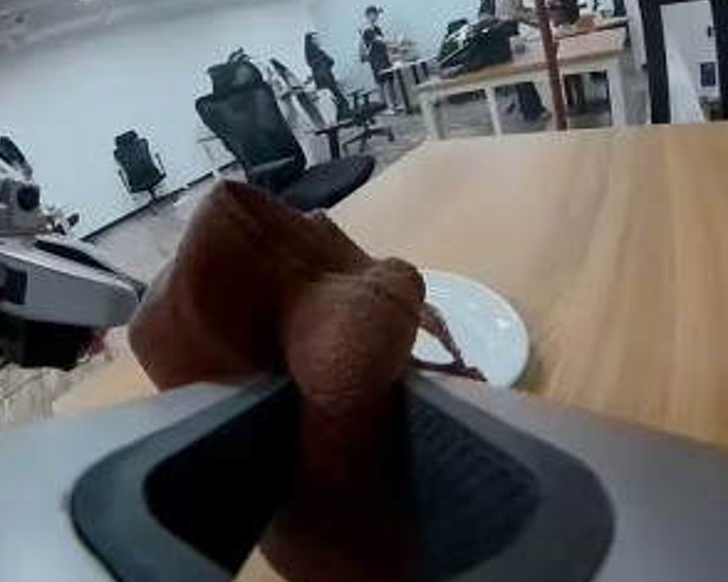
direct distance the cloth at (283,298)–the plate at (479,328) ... 20.9cm
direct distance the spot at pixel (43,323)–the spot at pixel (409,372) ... 23.1cm
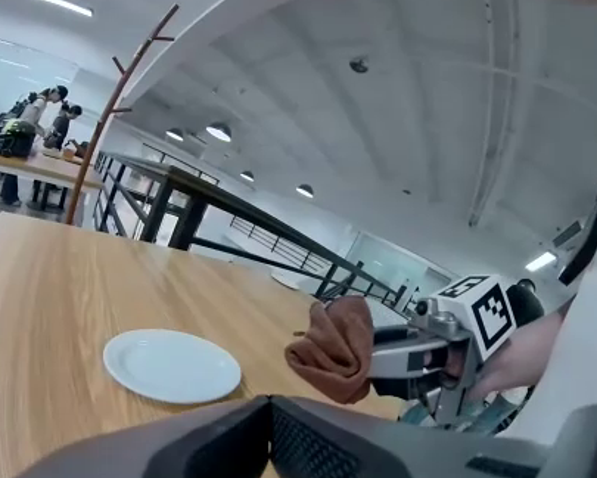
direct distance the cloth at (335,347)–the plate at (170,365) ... 20.4cm
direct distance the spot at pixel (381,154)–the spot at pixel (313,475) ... 519.2cm
